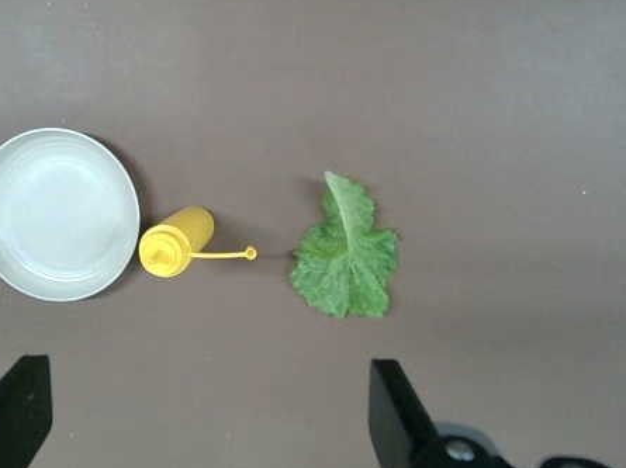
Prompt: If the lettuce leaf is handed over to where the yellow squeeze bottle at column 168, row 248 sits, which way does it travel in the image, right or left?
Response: Left

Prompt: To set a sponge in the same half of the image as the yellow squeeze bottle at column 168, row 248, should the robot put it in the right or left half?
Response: Left

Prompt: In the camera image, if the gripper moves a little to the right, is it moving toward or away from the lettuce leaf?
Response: Toward

